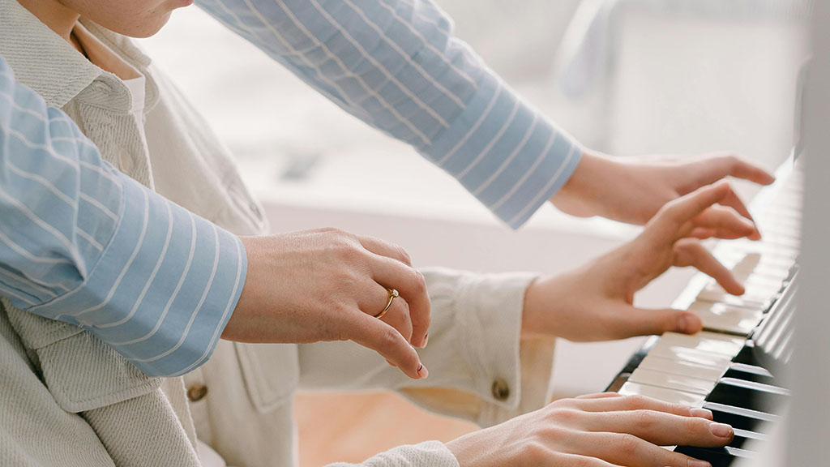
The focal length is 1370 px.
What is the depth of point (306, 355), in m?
1.145
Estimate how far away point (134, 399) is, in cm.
83.6
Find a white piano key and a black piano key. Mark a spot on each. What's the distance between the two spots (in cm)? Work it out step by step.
White piano key: at (685, 367), depth ≈ 93.8 cm
Black piano key: at (746, 398), depth ≈ 88.4 cm
Gap in the image plane ≈ 3.2 cm
Depth gap = 93.8 - 88.4 = 5.4 cm
Straight-line distance = √(gap in the image plane² + depth gap²) = √(3.2² + 5.4²) = 6.3 cm
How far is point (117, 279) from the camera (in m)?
0.766
